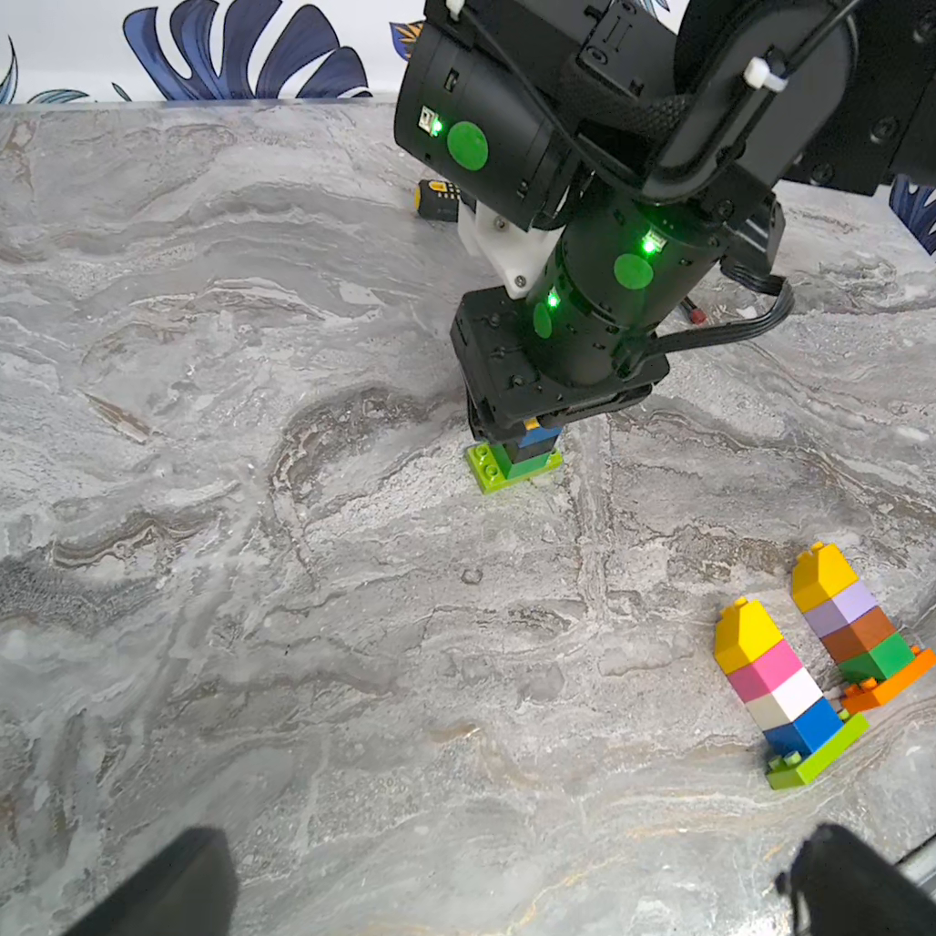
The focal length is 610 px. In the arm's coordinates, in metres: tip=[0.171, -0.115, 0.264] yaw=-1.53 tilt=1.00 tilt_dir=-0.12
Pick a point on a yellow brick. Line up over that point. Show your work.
Yellow brick: pixel (747, 635)
Going straight down, the gripper lands at: (401, 879)
Error right in the image ≈ 0.204 m
Error up in the image ≈ 0.126 m
Image right, in the arm's axes = (cos(yaw), sin(yaw)) = (cos(-1.53), sin(-1.53)) = (0.041, -0.999)
Image up, in the arm's axes = (-sin(yaw), cos(yaw)) = (0.999, 0.041)
Move = error right × image right + error up × image up = 0.204 × (0.041, -0.999) + 0.126 × (0.999, 0.041) = (0.134, -0.199) m
New position = tip + move = (0.171, -0.115) + (0.134, -0.199) = (0.305, -0.314) m
Distance to move = √(0.134² + (-0.199)²) = 0.240 m
Lined up before moving (within 0.02 m)? 0.240 ≥ 0.02, so no
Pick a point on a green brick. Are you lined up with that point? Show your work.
Green brick: pixel (875, 666)
Going straight down, the gripper lands at: (401, 879)
Error right in the image ≈ 0.295 m
Error up in the image ≈ 0.113 m
Image right, in the arm's axes = (cos(yaw), sin(yaw)) = (cos(-1.53), sin(-1.53)) = (0.041, -0.999)
Image up, in the arm's axes = (-sin(yaw), cos(yaw)) = (0.999, 0.041)
Move = error right × image right + error up × image up = 0.295 × (0.041, -0.999) + 0.113 × (0.999, 0.041) = (0.125, -0.290) m
New position = tip + move = (0.171, -0.115) + (0.125, -0.290) = (0.296, -0.405) m
Distance to move = √(0.125² + (-0.290)²) = 0.316 m
Lined up (within 0.02 m)? 0.316 ≥ 0.02, so no
